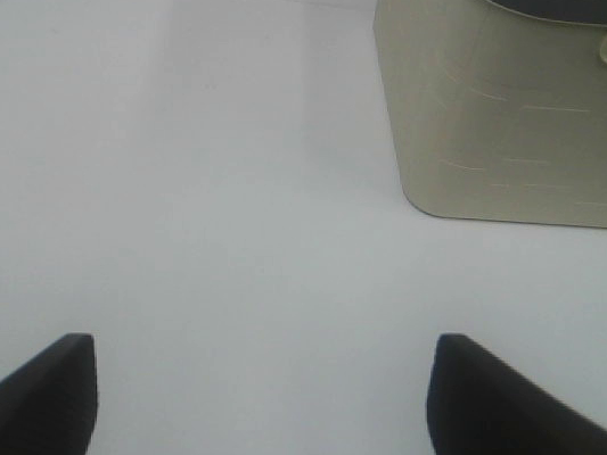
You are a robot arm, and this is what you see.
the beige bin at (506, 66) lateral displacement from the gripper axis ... 14.3 centimetres right
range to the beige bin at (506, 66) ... 32.8 centimetres
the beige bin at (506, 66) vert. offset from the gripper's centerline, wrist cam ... 4.2 centimetres up
